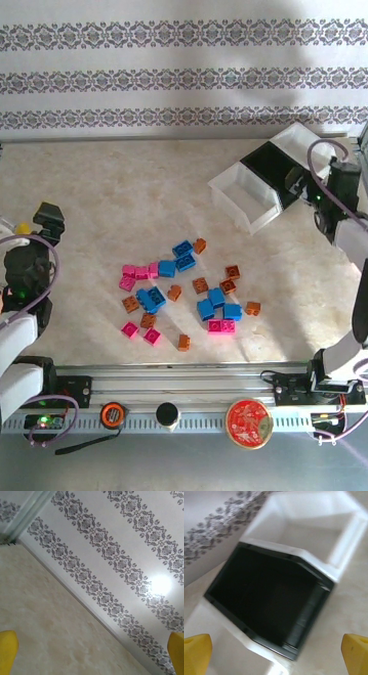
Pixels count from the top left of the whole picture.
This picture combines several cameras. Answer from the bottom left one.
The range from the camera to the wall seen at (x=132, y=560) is 50.4 centimetres.
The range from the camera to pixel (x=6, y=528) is 48.5 centimetres.
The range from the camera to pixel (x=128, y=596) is 54.6 centimetres.
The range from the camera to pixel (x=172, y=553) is 47.8 centimetres.
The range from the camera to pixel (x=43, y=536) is 52.3 centimetres.
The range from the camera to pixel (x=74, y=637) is 40.3 centimetres.
